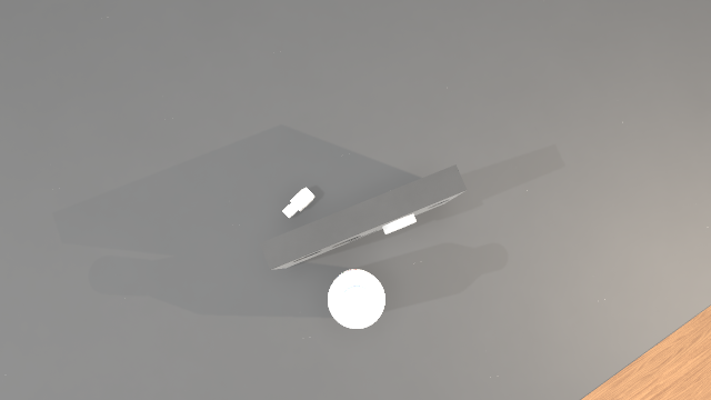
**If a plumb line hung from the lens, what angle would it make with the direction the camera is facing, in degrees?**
7

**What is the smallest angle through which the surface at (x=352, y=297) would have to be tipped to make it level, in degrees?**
0

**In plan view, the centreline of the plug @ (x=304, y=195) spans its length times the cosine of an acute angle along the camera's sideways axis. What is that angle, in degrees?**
43

